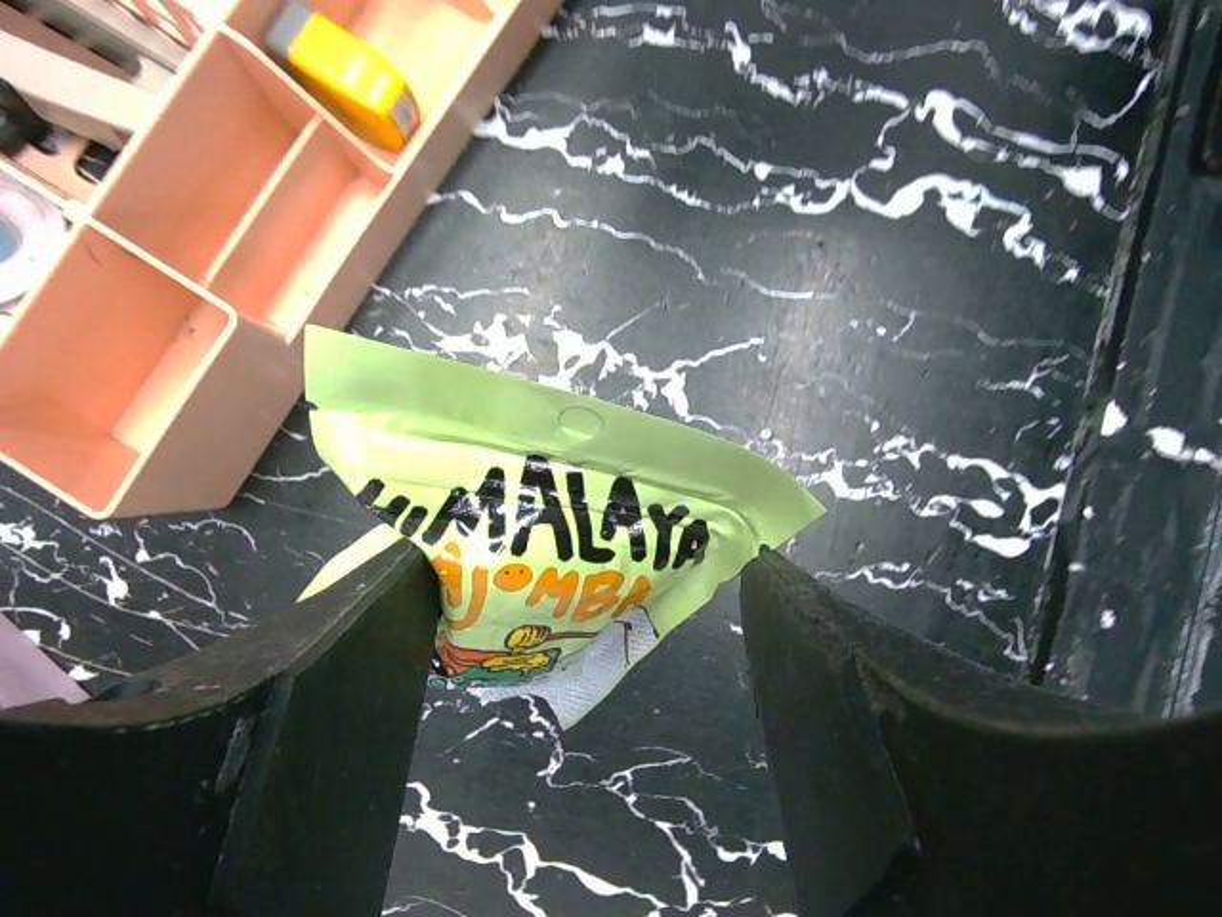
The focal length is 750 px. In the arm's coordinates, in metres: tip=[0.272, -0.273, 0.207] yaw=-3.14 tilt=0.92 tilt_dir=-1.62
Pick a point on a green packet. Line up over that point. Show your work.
Green packet: pixel (579, 524)
Where the gripper would land: (587, 558)
Offset right in the picture ~ -0.002 m
Offset up in the picture ~ 0.008 m
Picture right, in the arm's axes = (cos(yaw), sin(yaw)) = (cos(-3.14), sin(-3.14)) = (-1.000, -0.002)
Picture up, in the arm's axes = (-sin(yaw), cos(yaw)) = (0.002, -1.000)
Move = offset right * picture right + offset up * picture up = -0.002 * (-1.000, -0.002) + 0.008 * (0.002, -1.000) = (0.002, -0.008) m
New position = tip + move = (0.272, -0.273) + (0.002, -0.008) = (0.274, -0.281) m
Distance to move = sqrt(0.002**2 + (-0.008)**2) = 0.008 m
Lined up before the move (within 0.02 m)? 0.008 < 0.02, so yes
